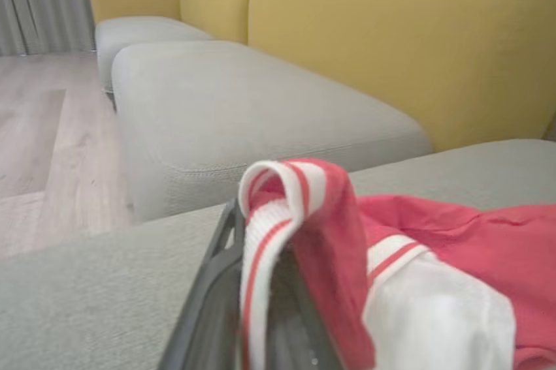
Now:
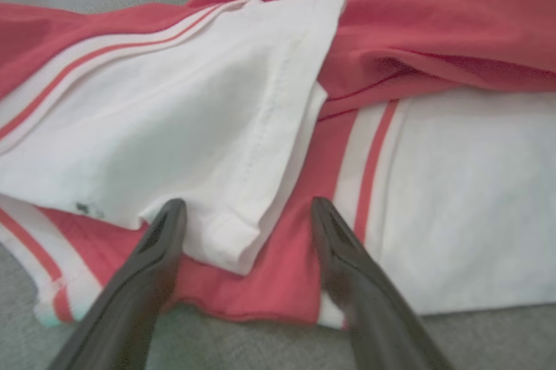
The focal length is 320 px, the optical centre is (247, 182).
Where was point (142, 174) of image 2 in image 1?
out of view
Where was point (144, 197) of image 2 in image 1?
out of view
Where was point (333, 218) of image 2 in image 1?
out of view
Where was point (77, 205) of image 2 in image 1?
out of view
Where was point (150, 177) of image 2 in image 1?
out of view
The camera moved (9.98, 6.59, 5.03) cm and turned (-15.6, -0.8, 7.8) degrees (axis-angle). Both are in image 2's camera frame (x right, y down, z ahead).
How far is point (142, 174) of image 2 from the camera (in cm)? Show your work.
In image 1: out of view, so can't triangulate
Depth by eye ≈ 10.4 cm
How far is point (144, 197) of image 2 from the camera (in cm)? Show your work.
In image 1: out of view, so can't triangulate
Depth by eye ≈ 10.4 cm
